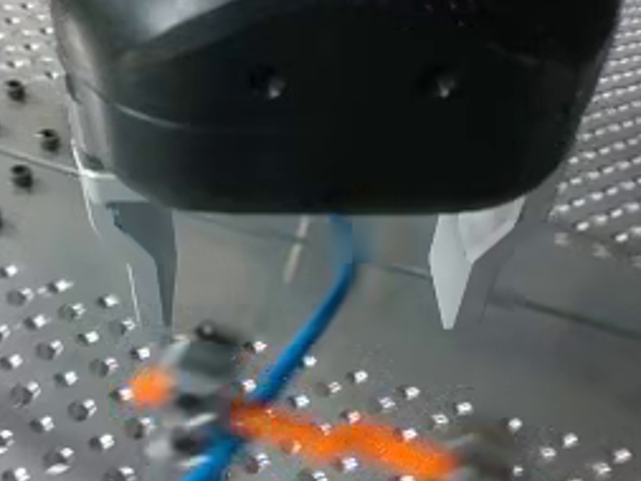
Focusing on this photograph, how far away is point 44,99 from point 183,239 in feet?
0.388

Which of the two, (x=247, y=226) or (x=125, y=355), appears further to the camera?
(x=247, y=226)

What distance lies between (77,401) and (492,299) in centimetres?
19.0

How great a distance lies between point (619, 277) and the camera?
0.390 metres

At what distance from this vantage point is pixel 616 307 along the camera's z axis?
0.373m

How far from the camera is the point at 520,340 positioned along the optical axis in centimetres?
34.0

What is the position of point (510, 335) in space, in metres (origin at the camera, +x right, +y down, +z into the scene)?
(0.082, 0.041, 0.341)

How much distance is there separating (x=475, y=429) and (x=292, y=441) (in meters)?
0.073

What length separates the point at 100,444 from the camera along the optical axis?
0.807ft

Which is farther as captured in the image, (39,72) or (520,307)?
(39,72)

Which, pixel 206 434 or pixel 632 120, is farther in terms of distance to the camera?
pixel 632 120

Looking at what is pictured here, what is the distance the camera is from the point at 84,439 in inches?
9.69

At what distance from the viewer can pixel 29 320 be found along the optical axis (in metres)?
0.277

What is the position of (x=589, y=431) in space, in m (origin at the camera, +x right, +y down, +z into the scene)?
(0.104, 0.075, 0.310)

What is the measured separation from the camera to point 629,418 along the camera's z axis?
0.320 m

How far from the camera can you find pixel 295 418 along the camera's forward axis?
27.7 centimetres

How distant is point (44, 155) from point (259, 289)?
0.123 metres
